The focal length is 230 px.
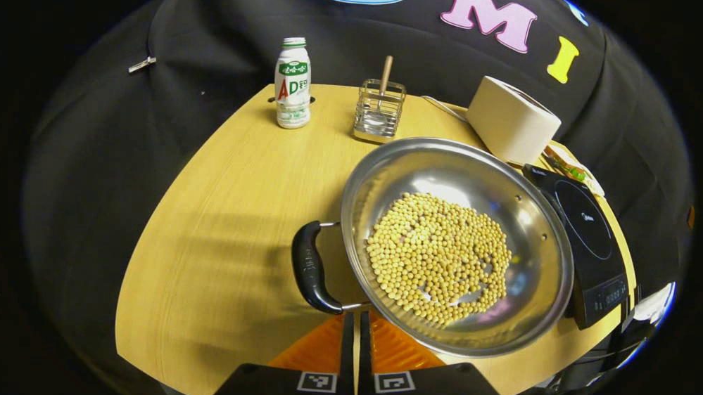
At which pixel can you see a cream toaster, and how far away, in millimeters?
(513, 119), 340 millimeters

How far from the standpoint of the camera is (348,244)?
16.9 cm

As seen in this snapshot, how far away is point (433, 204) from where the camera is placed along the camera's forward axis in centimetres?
28.2

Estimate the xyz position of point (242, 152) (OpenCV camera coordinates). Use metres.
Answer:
(-0.179, -0.086, 0.338)

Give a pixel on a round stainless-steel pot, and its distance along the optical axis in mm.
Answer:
(457, 244), 245 mm

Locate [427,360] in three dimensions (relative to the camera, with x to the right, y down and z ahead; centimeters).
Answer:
(3.4, 8.3, 7.2)

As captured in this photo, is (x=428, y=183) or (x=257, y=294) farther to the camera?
(x=428, y=183)

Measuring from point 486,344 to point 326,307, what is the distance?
153mm

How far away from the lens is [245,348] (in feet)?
0.483

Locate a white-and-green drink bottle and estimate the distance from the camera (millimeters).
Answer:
(293, 83), 323 millimeters

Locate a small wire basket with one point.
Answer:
(379, 110)

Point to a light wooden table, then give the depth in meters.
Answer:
[209, 235], 0.228 meters

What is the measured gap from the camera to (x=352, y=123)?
43.4cm

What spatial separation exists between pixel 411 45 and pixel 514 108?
16.53 inches

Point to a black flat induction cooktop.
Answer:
(585, 242)

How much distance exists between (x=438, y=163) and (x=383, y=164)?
0.089 m

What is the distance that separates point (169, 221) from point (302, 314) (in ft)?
0.740

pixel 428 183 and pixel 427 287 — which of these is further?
pixel 428 183

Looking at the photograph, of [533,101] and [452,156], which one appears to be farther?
[533,101]

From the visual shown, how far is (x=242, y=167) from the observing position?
0.313m

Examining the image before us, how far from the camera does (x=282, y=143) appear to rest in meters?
0.363

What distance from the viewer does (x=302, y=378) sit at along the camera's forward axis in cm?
5.7

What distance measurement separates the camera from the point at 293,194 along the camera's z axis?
28.6cm
